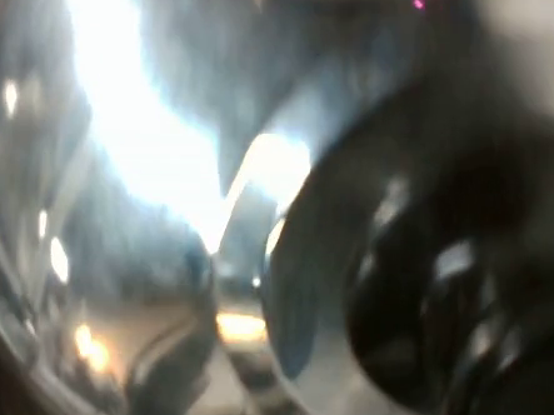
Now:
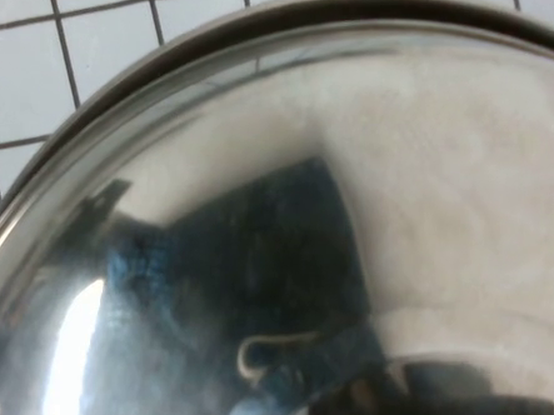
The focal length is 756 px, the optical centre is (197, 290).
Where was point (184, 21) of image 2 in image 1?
out of view
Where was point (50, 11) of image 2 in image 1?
out of view
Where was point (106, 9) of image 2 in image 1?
out of view
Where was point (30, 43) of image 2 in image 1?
out of view
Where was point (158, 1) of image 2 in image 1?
out of view
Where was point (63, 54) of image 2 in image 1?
out of view
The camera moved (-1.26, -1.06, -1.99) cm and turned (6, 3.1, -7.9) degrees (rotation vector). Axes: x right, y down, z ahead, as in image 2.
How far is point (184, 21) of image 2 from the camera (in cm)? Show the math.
In image 1: out of view, so can't triangulate
Estimated depth ≈ 34.4 cm
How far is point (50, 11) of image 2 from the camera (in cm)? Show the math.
In image 1: out of view, so can't triangulate
Estimated depth ≈ 33.8 cm
